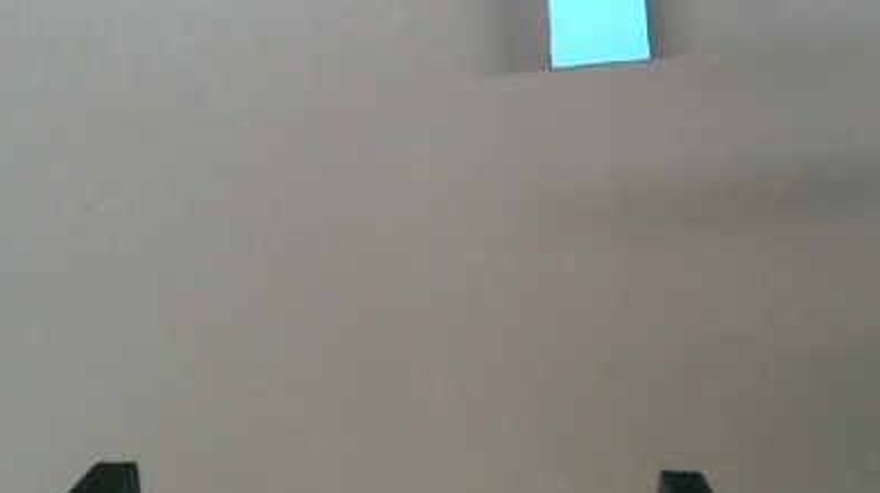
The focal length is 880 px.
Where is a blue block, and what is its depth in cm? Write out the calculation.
Location: (596, 1)
Opposite edges: (548, 16), (645, 10)
Apparent span = sqrt((645 - 548)^2 + (16 - 10)^2) = 97 px
True span ≈ 5.9 cm
Depth = focal length * true span / apparent span = 880 * 5.9 / 97 = 53.5 cm
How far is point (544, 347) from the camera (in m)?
0.65
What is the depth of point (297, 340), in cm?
65.6
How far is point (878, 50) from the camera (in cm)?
58.6
